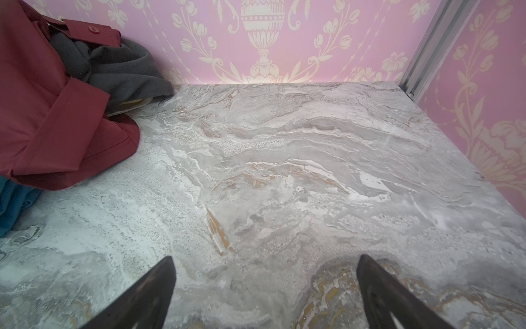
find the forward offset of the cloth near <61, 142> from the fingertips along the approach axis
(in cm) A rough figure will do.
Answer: 11 cm
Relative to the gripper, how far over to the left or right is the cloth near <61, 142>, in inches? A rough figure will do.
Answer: left by 8 in
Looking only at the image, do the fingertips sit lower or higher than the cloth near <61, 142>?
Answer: lower
